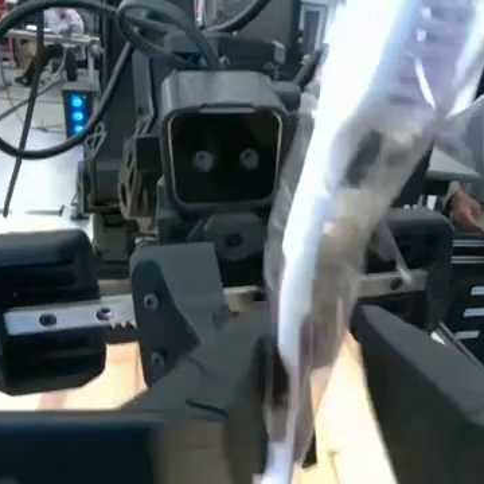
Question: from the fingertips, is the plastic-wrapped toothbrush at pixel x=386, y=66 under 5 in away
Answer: Yes.

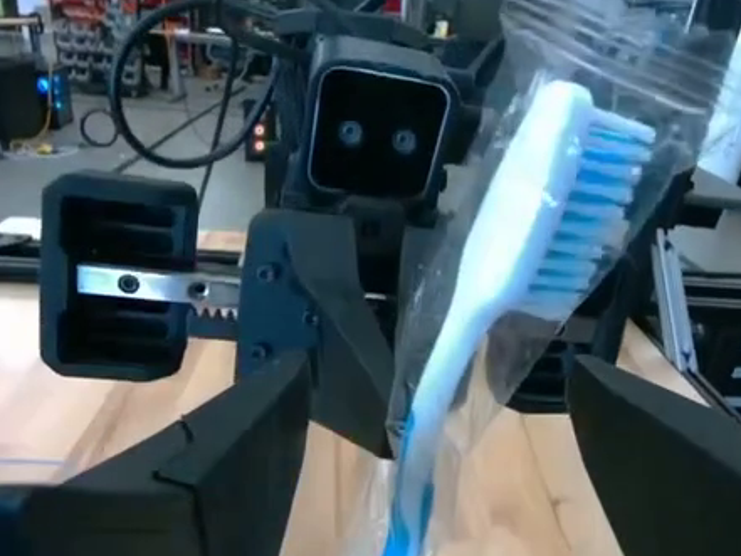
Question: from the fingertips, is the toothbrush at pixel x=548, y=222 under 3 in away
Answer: Yes.

